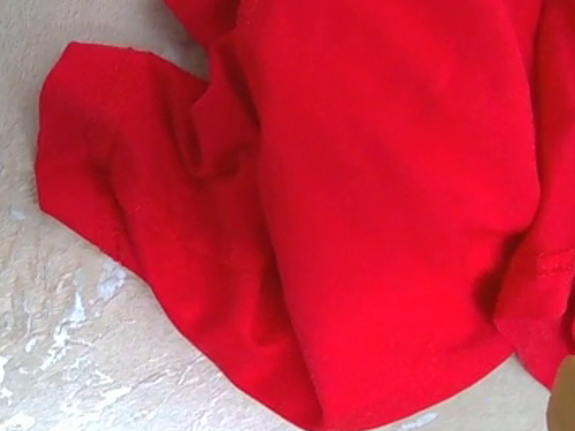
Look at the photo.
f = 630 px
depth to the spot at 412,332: 18.9 cm
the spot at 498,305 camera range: 20.4 cm
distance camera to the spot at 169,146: 16.9 cm
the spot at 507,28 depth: 16.5 cm
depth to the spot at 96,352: 17.4 cm
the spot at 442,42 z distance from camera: 16.3 cm
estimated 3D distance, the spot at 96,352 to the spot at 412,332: 9.0 cm
